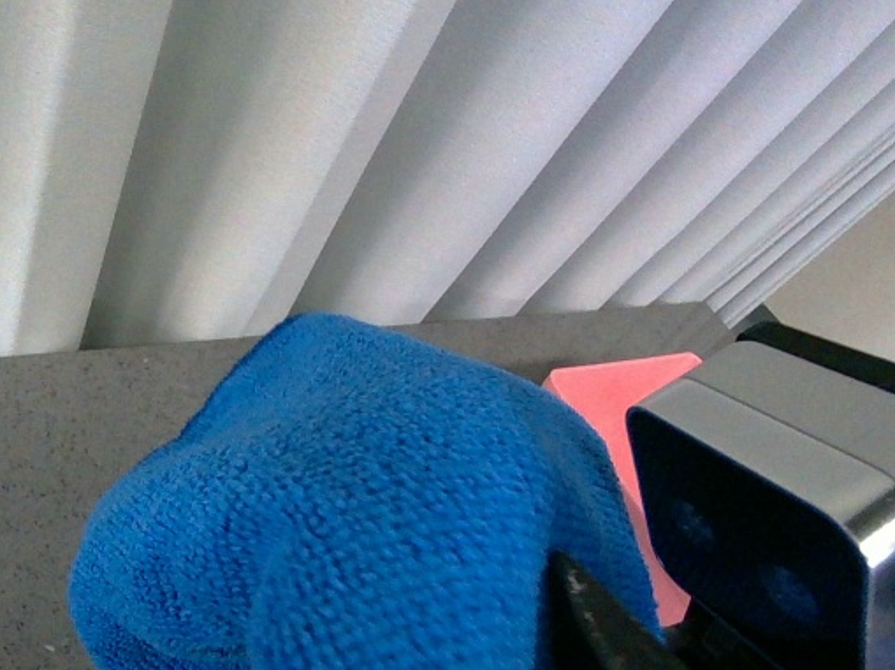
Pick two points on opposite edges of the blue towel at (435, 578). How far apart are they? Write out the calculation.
True size: about 9.5 cm
Edge pixels: (72, 577), (647, 579)
Size in pixels = sqrt((647 - 72)^2 + (579 - 577)^2) = 575 px
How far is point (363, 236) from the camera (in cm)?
56.0
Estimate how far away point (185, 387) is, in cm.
51.0
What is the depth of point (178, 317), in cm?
52.1
